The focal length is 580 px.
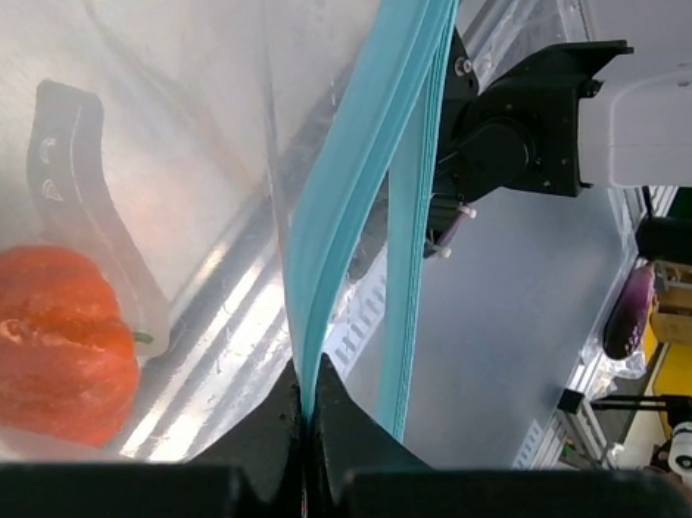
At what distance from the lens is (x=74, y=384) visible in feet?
0.828

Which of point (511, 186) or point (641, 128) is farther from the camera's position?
point (511, 186)

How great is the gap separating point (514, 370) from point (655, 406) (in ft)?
7.666

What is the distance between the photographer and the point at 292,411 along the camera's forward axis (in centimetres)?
10.3

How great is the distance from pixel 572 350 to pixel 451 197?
43.4cm

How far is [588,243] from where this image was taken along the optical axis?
713 mm

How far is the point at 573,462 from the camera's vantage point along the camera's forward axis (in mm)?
795

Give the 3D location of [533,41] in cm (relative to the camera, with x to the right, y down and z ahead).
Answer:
(17.1, -20.0, 55.1)

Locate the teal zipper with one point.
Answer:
(367, 143)

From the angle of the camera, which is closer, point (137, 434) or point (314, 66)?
point (137, 434)

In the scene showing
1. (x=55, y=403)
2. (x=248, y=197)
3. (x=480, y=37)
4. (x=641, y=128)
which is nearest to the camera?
(x=55, y=403)

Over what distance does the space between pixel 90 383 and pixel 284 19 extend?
0.761 ft

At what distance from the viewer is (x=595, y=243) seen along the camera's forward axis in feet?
2.403

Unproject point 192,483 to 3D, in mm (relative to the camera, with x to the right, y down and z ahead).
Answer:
(-9, 13, 33)

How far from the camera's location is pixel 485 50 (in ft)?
1.621

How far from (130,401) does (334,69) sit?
240 mm

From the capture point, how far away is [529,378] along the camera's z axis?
65.1 cm

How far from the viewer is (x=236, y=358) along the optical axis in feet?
1.154

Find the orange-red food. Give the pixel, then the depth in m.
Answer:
(37, 342), 0.244 m
